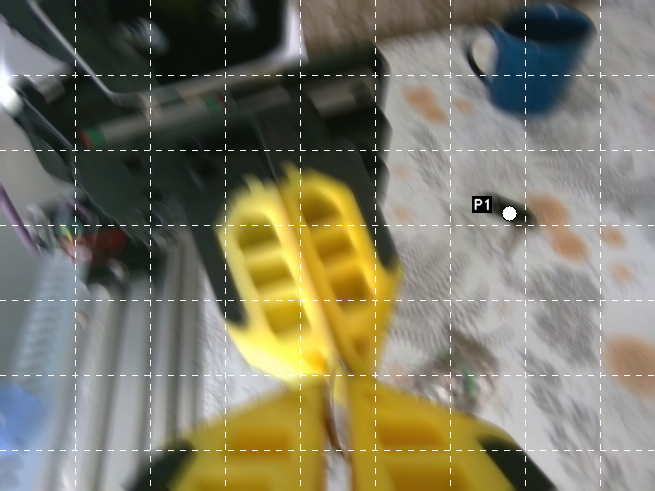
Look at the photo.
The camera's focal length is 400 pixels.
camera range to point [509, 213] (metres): 0.365
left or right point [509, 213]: right
